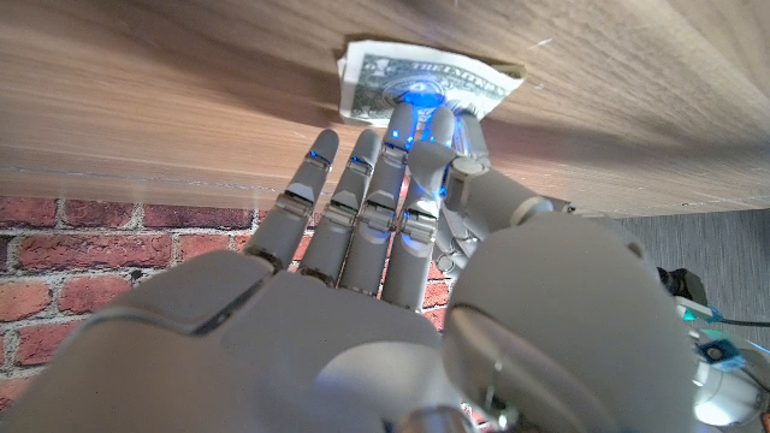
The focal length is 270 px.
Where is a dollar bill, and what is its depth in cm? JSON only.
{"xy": [394, 72], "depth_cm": 11.2}
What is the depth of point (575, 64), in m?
0.103
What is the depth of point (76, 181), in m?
0.317
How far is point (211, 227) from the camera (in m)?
0.568
